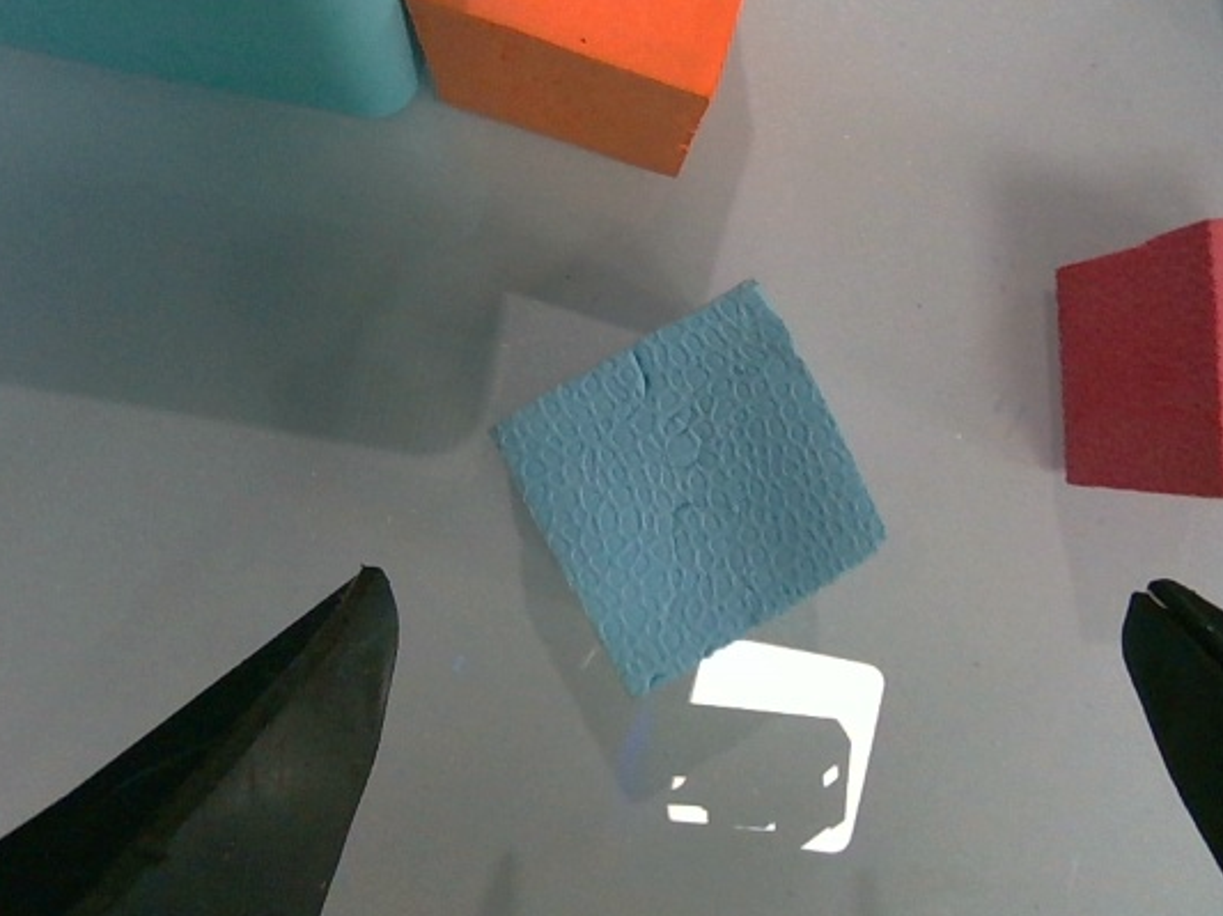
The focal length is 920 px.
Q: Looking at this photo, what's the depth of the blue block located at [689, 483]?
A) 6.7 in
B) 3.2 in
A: A)
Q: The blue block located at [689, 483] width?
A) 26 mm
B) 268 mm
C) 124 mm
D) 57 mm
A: D)
